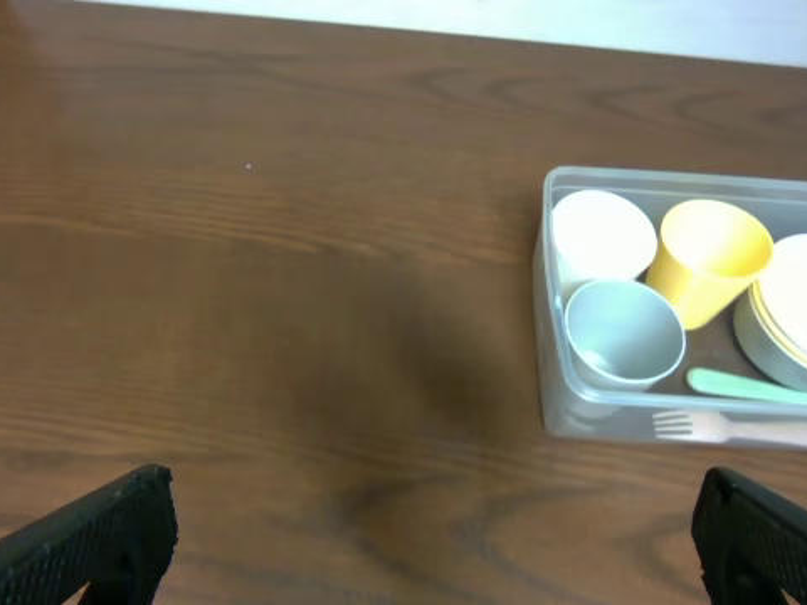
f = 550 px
- What is the forward (approach-axis) distance from the jaw tips to the fork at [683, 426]?
- Around 21.7 centimeters to go.
- The fork sideways from the fingers: how far?
- Best guess: 16.8 centimeters to the right.
